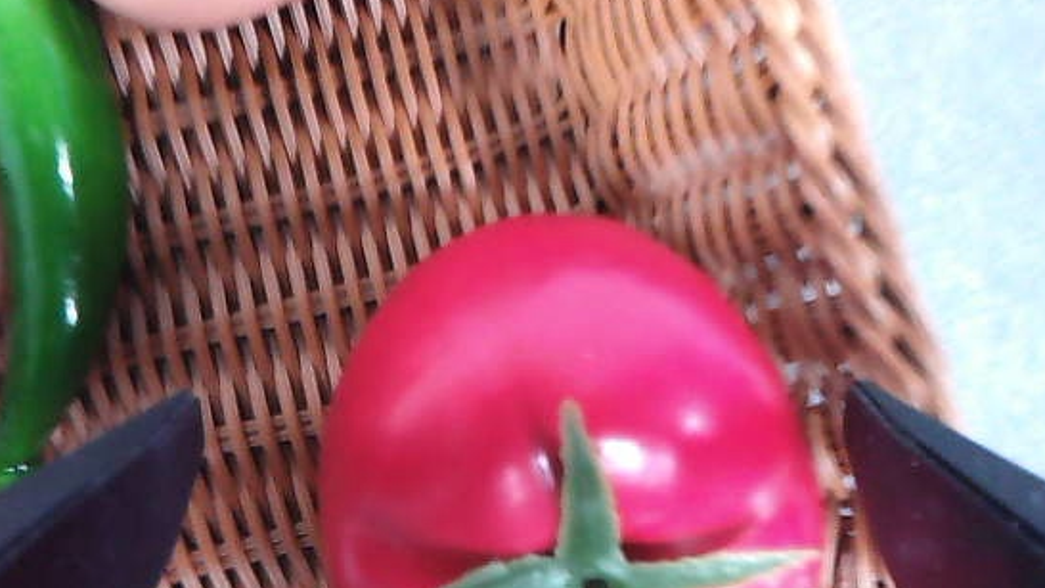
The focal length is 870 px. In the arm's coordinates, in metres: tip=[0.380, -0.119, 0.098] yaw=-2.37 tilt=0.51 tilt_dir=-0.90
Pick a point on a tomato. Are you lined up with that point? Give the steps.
Tomato: at (561, 441)
Where the gripper would land: (534, 411)
Gap right in the picture ≈ 0.003 m
Gap up in the picture ≈ -0.004 m
Picture right, in the arm's axes = (cos(yaw), sin(yaw)) = (cos(-2.37), sin(-2.37)) = (-0.717, -0.697)
Picture up, in the arm's axes = (-sin(yaw), cos(yaw)) = (0.697, -0.717)
Move = gap right × picture right + gap up × picture up = 0.003 × (-0.717, -0.697) + (-0.004) × (0.697, -0.717) = (-0.005, 0.001) m
New position = tip + move = (0.380, -0.119) + (-0.005, 0.001) = (0.375, -0.118) m
Distance to move = √((-0.005)² + 0.001²) = 0.005 m
Lined up (within 0.02 m)? 0.005 < 0.02, so yes
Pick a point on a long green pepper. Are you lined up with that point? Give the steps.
Long green pepper: at (33, 125)
Where the gripper would land: (534, 411)
Gap right in the picture ≈ -0.088 m
Gap up in the picture ≈ 0.048 m
Picture right, in the arm's axes = (cos(yaw), sin(yaw)) = (cos(-2.37), sin(-2.37)) = (-0.717, -0.697)
Picture up, in the arm's axes = (-sin(yaw), cos(yaw)) = (0.697, -0.717)
Move = gap right × picture right + gap up × picture up = -0.088 × (-0.717, -0.697) + 0.048 × (0.697, -0.717) = (0.097, 0.027) m
New position = tip + move = (0.380, -0.119) + (0.097, 0.027) = (0.477, -0.092) m
Distance to move = √(0.097² + 0.027²) = 0.101 m
Lined up (within 0.02 m)? 0.101 ≥ 0.02, so no
